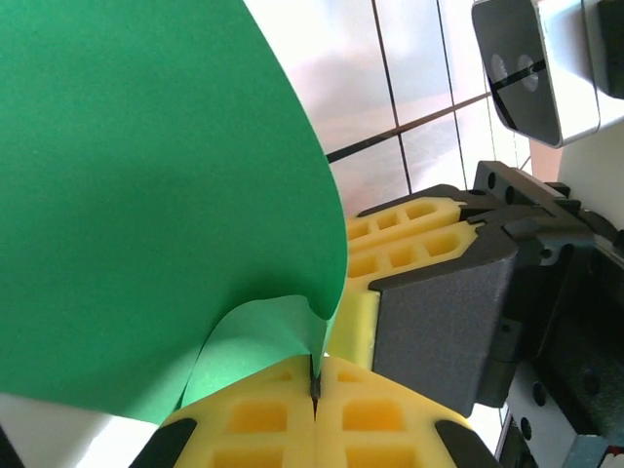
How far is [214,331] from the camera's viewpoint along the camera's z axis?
0.353 ft

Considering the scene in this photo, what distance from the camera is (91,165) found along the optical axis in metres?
0.082

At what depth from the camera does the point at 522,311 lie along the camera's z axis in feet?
0.366

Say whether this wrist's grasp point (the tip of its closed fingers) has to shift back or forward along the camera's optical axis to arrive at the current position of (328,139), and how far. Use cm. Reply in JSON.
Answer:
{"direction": "forward", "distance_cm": 6.7}

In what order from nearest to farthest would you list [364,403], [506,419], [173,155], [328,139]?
[364,403], [173,155], [328,139], [506,419]

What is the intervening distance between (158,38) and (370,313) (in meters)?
0.084

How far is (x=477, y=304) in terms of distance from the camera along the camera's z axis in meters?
0.101

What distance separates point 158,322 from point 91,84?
0.186 feet

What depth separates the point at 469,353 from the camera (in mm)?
108

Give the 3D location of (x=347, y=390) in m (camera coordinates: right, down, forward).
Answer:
(0.007, 0.030, 0.074)

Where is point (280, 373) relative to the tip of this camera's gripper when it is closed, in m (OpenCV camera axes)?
(-0.008, -0.005, -0.013)

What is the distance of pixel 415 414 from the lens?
0.065 meters

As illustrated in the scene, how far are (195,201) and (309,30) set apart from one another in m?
0.098

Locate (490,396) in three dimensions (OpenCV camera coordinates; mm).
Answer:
(57, 51, 121)

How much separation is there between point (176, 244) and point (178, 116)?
3.1 cm

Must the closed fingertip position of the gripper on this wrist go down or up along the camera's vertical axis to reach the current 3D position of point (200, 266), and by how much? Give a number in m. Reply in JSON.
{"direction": "up", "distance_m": 0.026}

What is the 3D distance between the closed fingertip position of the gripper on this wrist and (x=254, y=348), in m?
0.022

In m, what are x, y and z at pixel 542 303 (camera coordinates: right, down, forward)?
(0.066, 0.019, 0.109)

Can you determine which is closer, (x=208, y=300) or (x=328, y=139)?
(x=208, y=300)

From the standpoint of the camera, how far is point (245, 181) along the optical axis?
95 mm

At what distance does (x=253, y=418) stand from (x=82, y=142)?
2.61 inches

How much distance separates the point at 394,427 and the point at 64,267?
0.074m

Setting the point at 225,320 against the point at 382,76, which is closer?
the point at 225,320

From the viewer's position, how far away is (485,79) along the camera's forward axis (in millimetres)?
353

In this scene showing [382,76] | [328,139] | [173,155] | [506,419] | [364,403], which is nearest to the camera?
[364,403]

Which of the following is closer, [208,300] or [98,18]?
[98,18]

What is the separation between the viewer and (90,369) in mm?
85
